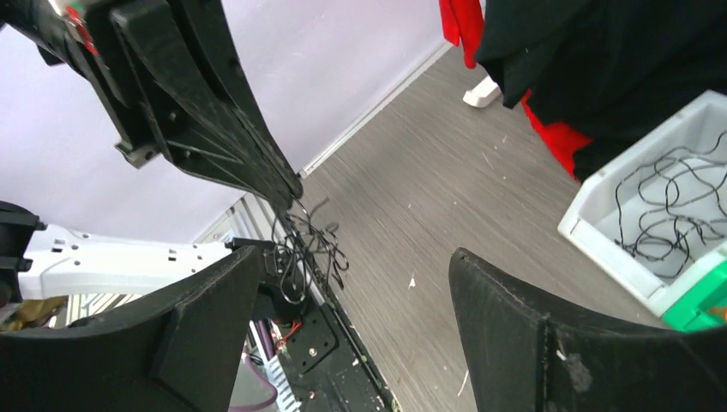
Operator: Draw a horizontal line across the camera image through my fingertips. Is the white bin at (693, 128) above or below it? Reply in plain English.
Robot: The white bin at (693, 128) appears above the fingertips in the camera image.
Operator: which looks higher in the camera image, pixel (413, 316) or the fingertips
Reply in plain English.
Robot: In the camera image, the fingertips appear higher than pixel (413, 316).
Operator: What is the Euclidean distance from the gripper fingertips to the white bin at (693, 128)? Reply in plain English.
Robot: From the end effector fingertips to the white bin it is 0.401 m.
